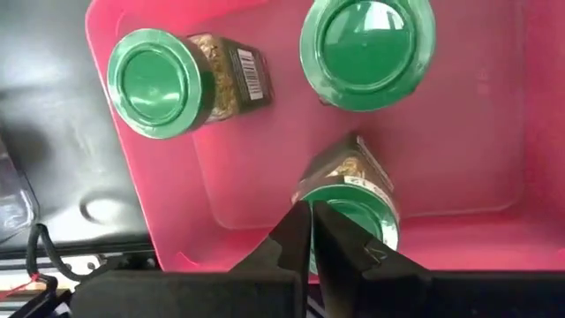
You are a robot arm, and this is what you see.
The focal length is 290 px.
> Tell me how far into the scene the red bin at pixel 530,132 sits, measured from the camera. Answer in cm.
About 18.8 cm
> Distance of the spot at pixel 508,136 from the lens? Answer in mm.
About 193 mm
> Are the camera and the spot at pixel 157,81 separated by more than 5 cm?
Yes
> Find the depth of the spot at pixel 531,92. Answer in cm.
About 18.0 cm
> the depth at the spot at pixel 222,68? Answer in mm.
About 141 mm
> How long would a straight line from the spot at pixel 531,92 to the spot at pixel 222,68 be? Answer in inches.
About 7.6 in
